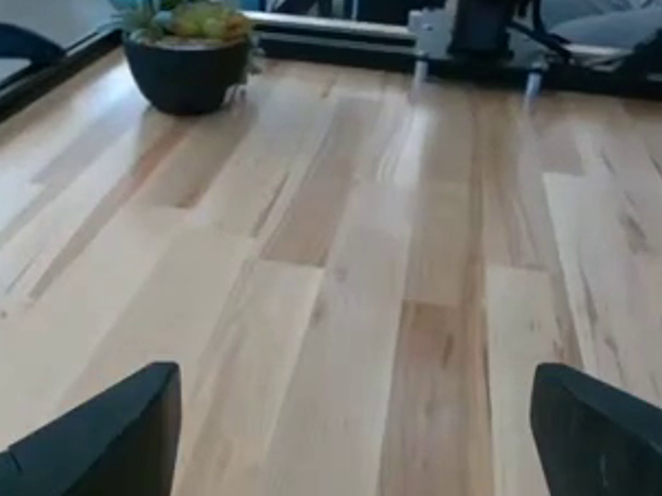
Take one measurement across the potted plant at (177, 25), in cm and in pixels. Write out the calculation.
Physical size ≈ 8.7 cm
Endpoints: (125, 46), (227, 6)
Size in pixels = √((227 - 125)² + (46 - 6)²) = 110 px
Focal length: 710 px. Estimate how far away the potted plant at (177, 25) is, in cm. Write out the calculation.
Distance = focal length × physical size / size in pixels = 710 × 8.7 / 110 = 56.2 cm
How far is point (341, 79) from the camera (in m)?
0.69
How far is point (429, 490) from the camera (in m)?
0.27
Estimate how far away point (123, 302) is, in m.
0.36
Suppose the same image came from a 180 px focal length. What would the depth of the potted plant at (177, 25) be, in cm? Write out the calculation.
Distance = focal length × physical size / size in pixels = 180 × 8.7 / 110 = 14.2 cm
